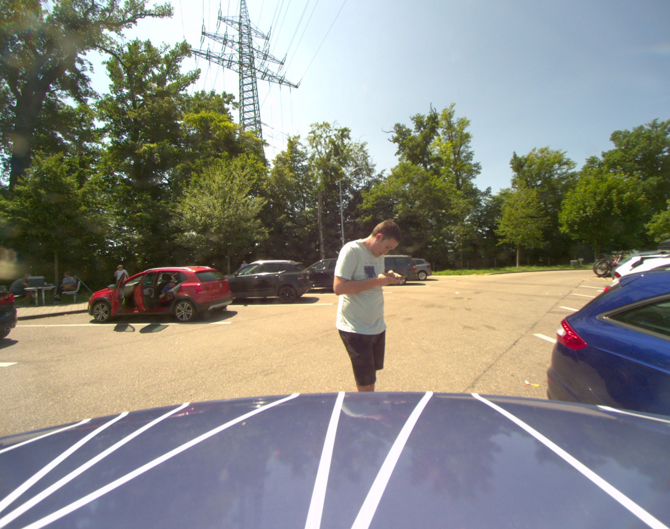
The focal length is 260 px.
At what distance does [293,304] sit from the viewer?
9.53m

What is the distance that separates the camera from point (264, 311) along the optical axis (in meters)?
8.92

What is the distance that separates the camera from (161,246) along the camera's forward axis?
67.3 feet

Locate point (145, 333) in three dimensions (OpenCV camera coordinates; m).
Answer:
(-4.75, 1.72, 6.66)

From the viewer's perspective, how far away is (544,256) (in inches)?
1389

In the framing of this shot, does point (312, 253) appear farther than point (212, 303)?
Yes

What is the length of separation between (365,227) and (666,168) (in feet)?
189

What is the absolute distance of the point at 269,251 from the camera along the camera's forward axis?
23.2 m

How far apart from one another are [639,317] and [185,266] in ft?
76.8

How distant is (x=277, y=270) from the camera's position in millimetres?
9717

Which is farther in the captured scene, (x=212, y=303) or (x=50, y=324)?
(x=50, y=324)

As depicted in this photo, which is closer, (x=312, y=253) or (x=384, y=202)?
(x=312, y=253)

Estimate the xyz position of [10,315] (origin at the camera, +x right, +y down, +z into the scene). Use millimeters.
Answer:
(-6951, 1099, 5792)

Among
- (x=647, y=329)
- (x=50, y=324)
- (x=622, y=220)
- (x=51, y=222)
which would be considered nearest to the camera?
(x=647, y=329)

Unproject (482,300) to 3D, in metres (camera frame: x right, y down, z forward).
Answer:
(5.42, 1.33, 9.37)

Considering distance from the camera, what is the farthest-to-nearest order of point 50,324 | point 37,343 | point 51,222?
point 51,222
point 50,324
point 37,343

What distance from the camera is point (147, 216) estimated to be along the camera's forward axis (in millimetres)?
22399

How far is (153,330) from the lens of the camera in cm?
684

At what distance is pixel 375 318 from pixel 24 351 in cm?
766

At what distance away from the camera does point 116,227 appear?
21297 millimetres

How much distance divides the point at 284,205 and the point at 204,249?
31.1 feet

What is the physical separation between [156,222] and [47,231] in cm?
822

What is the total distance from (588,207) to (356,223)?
21887mm
